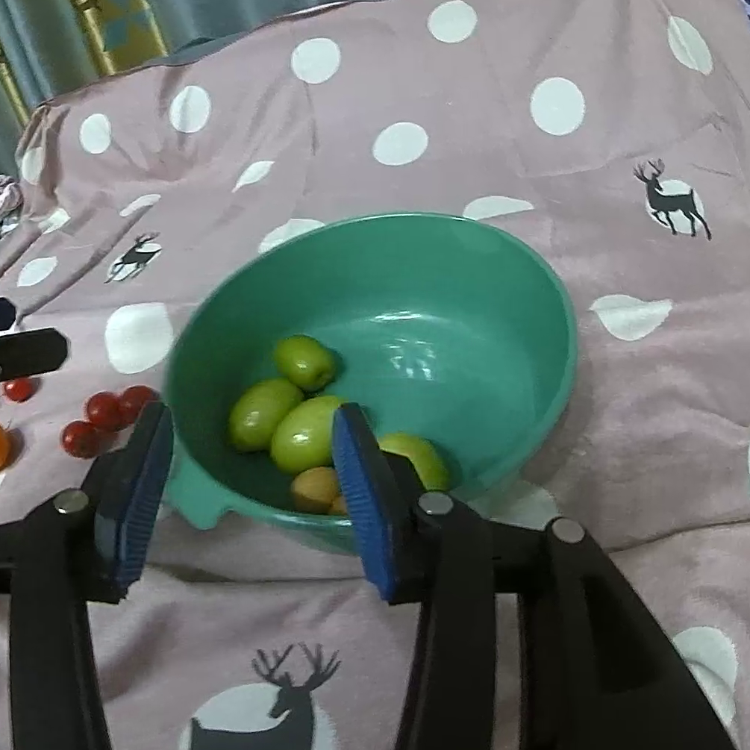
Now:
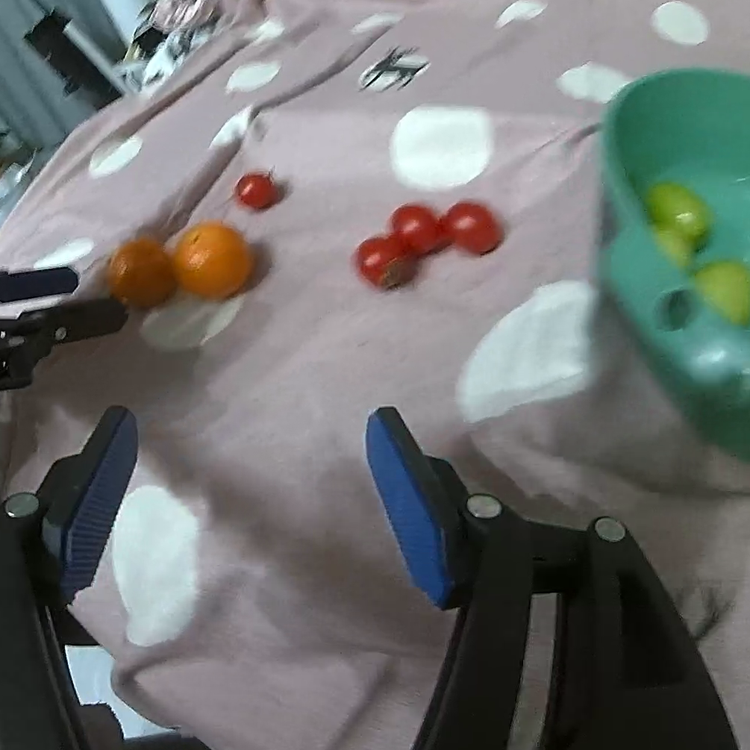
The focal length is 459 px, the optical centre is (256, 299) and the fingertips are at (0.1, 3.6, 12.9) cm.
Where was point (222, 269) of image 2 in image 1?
out of view
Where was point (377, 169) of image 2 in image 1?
[97, 360]
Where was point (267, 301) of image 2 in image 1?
[18, 472]
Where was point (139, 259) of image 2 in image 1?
out of view
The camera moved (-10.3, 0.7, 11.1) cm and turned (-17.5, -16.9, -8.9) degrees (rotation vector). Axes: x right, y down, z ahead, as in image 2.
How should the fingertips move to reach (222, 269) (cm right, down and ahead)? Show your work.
Same point in image 1: out of view, so can't triangulate
Estimated depth ≈ 26.0 cm
Right of the camera = (x − centre x) × depth / focal length = (222 − 256) × 26.0 / 459 = -1.9 cm
Down from the camera = (y − centre y) × depth / focal length = (269 − 299) × 26.0 / 459 = -1.7 cm
From the fingertips = (right, down, depth) − fingertips = (-1.9, -1.7, 26.0) − (0.1, 3.6, 12.9) = (-2.0, -5.3, 13.1) cm
Between the fingers? no
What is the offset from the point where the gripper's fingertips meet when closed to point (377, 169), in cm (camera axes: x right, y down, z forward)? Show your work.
Same point in image 1: (97, 360)
Lens distortion: too large to triangulate
Estimated depth ≈ 30.3 cm
Right of the camera ≈ 8.4 cm
Down from the camera ≈ -9.1 cm
From the fingertips = (right, down, depth) − fingertips = (8.4, -9.1, 30.3) − (0.1, 3.6, 12.9) = (8.3, -12.7, 17.4) cm
Between the fingers? no
